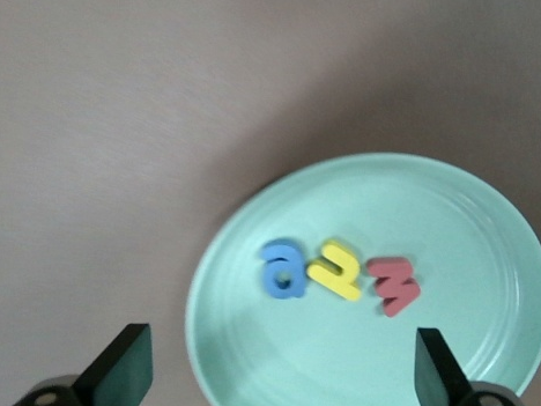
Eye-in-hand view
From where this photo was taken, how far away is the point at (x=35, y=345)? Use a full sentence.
Along the camera's viewing axis, the point at (x=35, y=345) is 28.5 centimeters out.
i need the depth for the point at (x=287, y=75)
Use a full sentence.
The point at (x=287, y=75) lies at roughly 22.6 centimeters from the camera.
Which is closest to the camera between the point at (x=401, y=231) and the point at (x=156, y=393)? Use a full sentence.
The point at (x=401, y=231) and the point at (x=156, y=393) differ in depth, and the closer of them is the point at (x=401, y=231).
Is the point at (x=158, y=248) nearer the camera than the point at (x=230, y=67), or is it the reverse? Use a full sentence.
Out of the point at (x=158, y=248) and the point at (x=230, y=67), closest to the camera is the point at (x=230, y=67).
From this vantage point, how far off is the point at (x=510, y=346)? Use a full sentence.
The estimated depth of the point at (x=510, y=346) from the camera is 25.3 centimeters.
